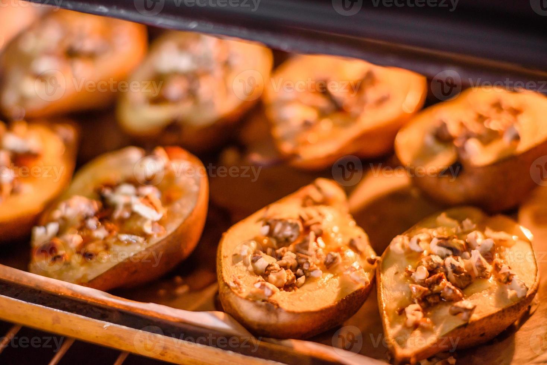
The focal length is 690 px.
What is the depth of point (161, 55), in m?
0.360
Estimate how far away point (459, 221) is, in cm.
27.5
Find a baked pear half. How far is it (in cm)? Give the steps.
Pixel: (124, 219)
Edge pixels: (30, 270), (204, 175)
Apparent size = sqrt((204 - 30)^2 + (270 - 175)^2) = 198 px
Actual size: about 8.3 cm
Distance from the camera = focal length * actual size / apparent size = 690 * 8.3 / 198 = 28.9 cm
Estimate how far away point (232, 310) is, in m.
0.256
